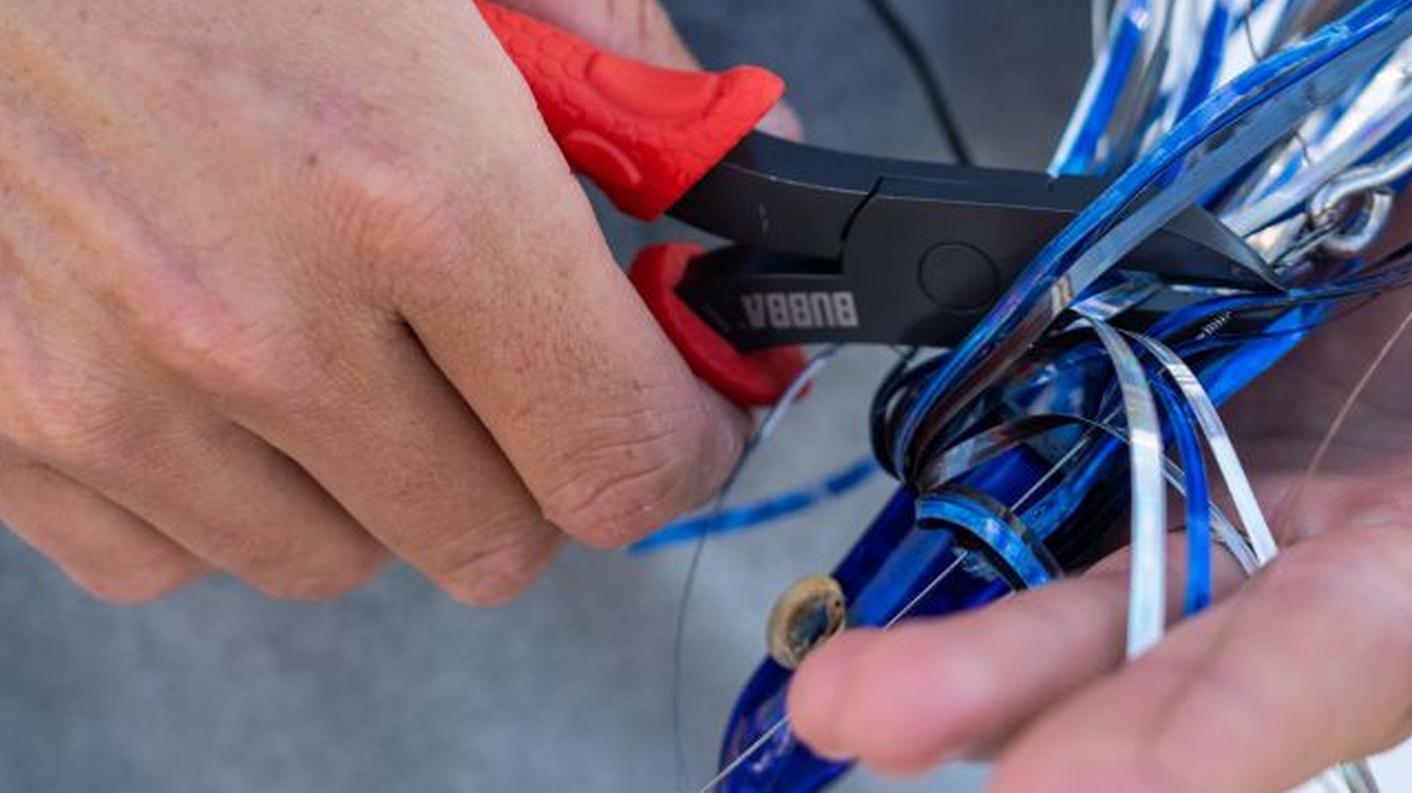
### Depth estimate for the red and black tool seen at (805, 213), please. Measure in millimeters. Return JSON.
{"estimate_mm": 450}

